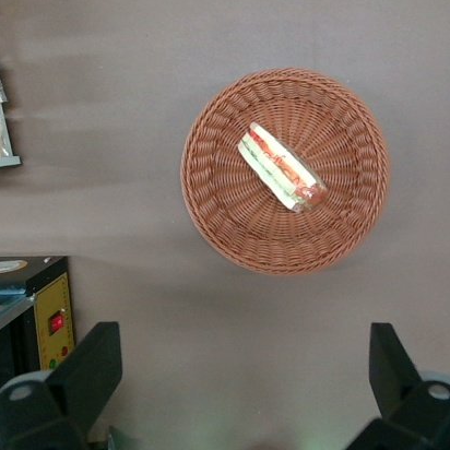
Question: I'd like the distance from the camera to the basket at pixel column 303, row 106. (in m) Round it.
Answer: About 0.59 meters

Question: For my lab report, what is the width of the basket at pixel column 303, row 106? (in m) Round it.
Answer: About 0.28 meters

